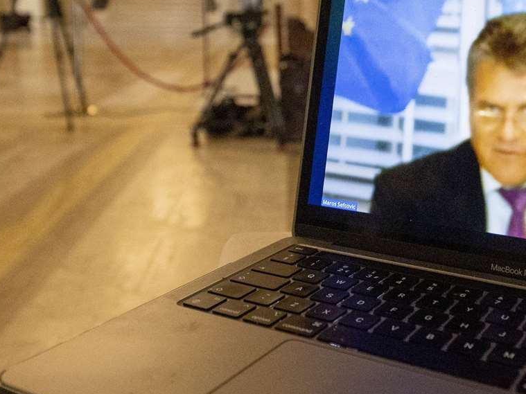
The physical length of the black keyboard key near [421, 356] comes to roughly 3.4 inches.
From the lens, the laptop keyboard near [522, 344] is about 15.2 inches away.
